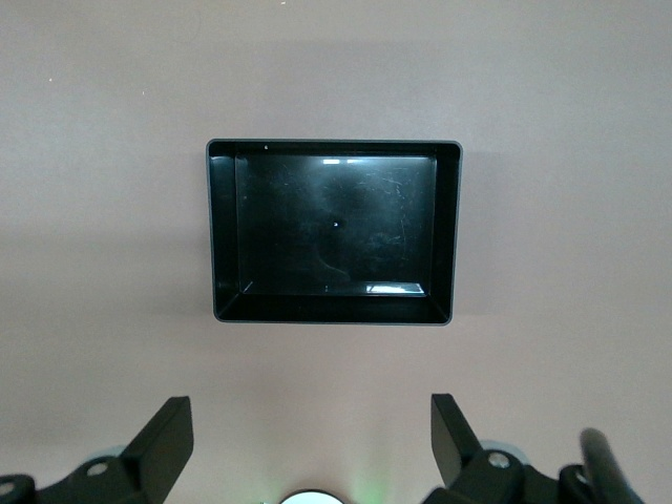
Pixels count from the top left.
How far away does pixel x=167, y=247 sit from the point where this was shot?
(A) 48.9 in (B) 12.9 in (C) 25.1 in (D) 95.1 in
C
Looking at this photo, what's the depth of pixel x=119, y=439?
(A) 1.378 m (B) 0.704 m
B
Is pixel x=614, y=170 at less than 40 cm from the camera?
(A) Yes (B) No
B
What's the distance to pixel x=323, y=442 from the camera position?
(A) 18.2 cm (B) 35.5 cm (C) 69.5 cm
C
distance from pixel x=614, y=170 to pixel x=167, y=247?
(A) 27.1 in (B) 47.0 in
A
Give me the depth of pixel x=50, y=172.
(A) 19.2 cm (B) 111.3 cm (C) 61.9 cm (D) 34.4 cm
C
